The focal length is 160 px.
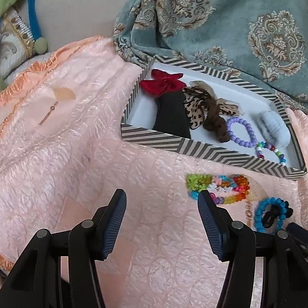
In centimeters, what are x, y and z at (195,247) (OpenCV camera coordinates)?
(4.4, 10.4, 15.3)

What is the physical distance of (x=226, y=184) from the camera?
187mm

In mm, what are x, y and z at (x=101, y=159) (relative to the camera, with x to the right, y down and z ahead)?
(-68, 7, 200)

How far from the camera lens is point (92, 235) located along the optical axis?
7.0 cm

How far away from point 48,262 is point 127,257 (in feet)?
0.366

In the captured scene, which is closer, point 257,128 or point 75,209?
point 75,209

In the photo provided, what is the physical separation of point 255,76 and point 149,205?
446mm

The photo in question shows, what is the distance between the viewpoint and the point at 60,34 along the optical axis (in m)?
0.423

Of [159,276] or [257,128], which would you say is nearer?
[159,276]

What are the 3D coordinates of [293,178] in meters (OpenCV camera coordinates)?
(0.256, 0.045, 0.214)

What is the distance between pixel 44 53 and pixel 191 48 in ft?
1.916

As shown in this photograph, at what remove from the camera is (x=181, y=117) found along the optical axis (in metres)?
0.215

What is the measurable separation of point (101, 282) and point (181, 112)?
0.770 feet

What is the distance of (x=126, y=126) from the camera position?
0.642 ft

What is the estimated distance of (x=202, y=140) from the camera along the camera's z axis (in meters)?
0.241

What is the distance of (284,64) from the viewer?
1.016 ft

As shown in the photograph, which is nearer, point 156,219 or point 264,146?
point 156,219

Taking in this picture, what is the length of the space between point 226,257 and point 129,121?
0.696 feet

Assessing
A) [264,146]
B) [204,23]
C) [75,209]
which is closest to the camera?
[75,209]

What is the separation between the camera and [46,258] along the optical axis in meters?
0.050

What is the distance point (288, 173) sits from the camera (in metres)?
0.204

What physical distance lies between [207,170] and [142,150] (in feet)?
0.308

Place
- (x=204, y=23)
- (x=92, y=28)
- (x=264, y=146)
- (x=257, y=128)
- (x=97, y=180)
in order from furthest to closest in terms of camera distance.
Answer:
1. (x=92, y=28)
2. (x=204, y=23)
3. (x=257, y=128)
4. (x=264, y=146)
5. (x=97, y=180)
